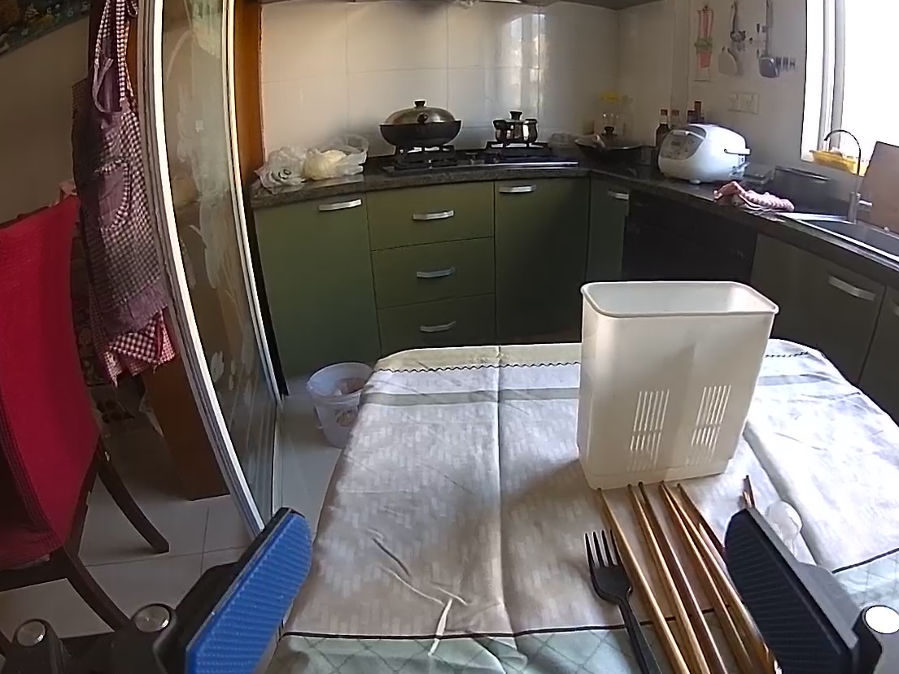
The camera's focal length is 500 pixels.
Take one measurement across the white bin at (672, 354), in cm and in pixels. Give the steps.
True span ≈ 16.2 cm
Edges: (673, 479), (680, 281)
Span in pixels = √((680 − 673)² + (479 − 281)²) = 198 px
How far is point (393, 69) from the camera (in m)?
1.846
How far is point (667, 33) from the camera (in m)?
1.816
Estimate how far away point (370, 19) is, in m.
1.698
